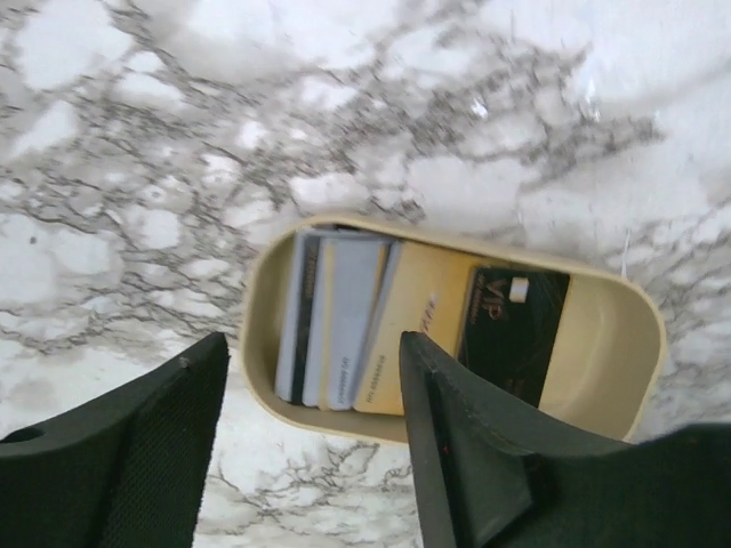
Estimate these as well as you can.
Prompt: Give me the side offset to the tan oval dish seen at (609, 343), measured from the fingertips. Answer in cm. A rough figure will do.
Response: The left/right gap between the gripper fingers and the tan oval dish seen at (609, 343) measures 15 centimeters to the right.

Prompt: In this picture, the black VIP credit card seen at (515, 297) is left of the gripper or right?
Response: For alignment with the black VIP credit card seen at (515, 297), the direction of travel is right.

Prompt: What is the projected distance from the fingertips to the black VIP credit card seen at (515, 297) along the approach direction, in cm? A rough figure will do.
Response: Only counting the approach direction, the black VIP credit card seen at (515, 297) is forward of the fingertip plane by 7 centimeters.

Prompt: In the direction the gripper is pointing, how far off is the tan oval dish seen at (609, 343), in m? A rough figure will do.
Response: Projected onto the approach axis, the distance from the fingertips to the tan oval dish seen at (609, 343) comes to 0.06 meters.

